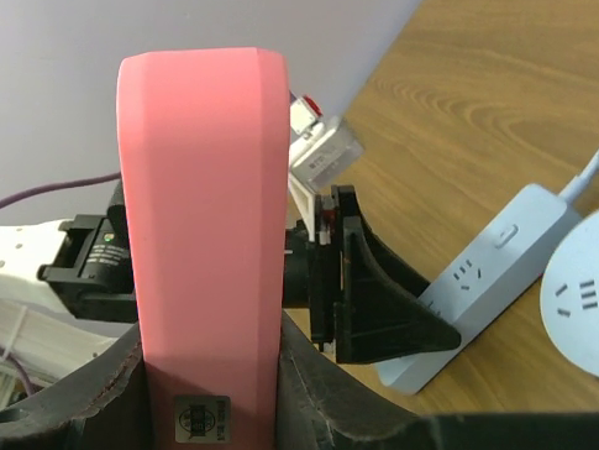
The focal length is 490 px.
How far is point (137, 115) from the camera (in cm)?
8.4
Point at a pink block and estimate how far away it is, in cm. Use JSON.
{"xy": [203, 114], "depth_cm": 8.5}
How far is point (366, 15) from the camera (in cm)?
70.5
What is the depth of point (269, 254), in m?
0.097
